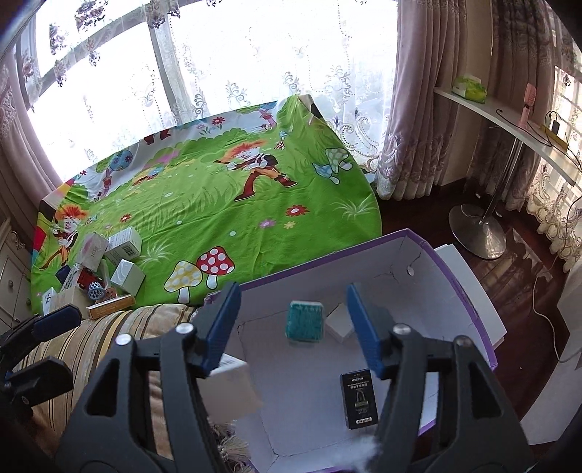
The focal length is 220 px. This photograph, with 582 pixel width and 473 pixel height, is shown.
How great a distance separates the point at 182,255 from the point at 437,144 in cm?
113.2

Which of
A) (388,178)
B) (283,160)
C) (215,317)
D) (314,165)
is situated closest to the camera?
(215,317)

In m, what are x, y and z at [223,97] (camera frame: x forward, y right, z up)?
(0.669, -0.253, 0.454)

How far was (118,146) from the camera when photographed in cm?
64.8

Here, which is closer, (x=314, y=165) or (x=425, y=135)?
(x=314, y=165)

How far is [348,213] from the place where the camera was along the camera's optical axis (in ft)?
1.10

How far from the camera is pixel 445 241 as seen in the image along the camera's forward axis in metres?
0.99

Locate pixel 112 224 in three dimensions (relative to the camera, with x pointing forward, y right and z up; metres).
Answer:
(0.405, -0.434, 0.003)

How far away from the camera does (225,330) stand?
0.273 ft

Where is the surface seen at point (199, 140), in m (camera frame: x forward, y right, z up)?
(0.620, -0.298, 0.267)

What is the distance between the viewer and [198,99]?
63.7cm

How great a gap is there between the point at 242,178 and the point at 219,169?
92mm

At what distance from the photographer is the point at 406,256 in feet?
1.05

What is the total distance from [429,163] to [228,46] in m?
1.02

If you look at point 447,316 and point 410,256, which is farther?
point 410,256

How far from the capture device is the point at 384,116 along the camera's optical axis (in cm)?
92.9

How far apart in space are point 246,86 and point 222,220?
574 millimetres

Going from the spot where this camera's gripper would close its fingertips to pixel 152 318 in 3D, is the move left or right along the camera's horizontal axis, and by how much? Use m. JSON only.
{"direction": "left", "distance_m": 0.166}

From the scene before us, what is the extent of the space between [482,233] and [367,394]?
1.23 metres

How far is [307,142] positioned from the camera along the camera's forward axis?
458 millimetres

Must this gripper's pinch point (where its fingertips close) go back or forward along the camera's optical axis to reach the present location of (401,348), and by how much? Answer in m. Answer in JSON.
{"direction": "back", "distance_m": 0.067}

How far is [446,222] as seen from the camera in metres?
1.06

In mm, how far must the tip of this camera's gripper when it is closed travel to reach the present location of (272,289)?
167

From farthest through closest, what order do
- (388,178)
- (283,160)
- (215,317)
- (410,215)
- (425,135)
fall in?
(410,215) > (388,178) > (425,135) > (283,160) > (215,317)

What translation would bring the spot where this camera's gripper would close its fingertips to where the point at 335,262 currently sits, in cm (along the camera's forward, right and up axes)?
(16.1, 5.3, -1.2)

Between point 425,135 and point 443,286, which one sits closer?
point 443,286

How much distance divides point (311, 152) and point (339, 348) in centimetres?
36.7
